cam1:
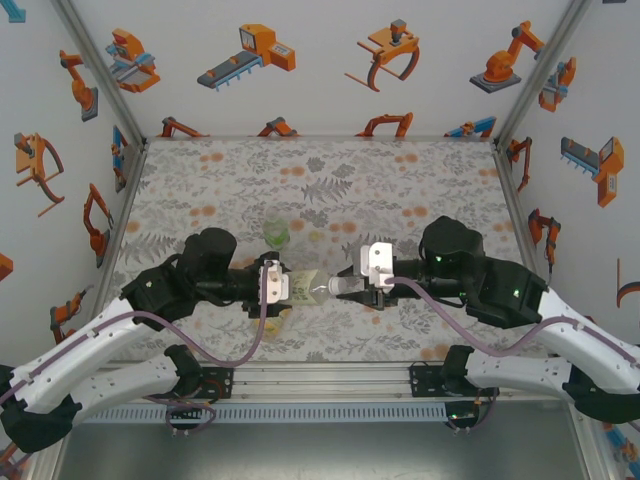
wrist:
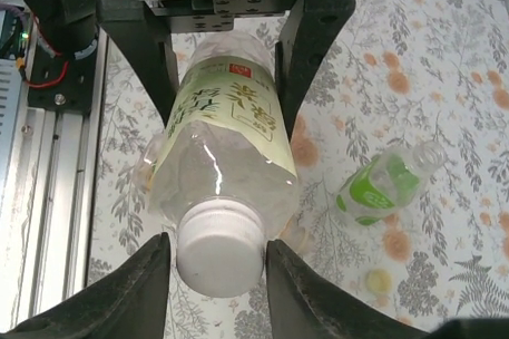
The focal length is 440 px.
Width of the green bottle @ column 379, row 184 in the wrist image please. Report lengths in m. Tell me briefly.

Approximately 0.062 meters.

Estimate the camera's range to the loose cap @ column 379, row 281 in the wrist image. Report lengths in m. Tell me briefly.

Roughly 0.541 meters.

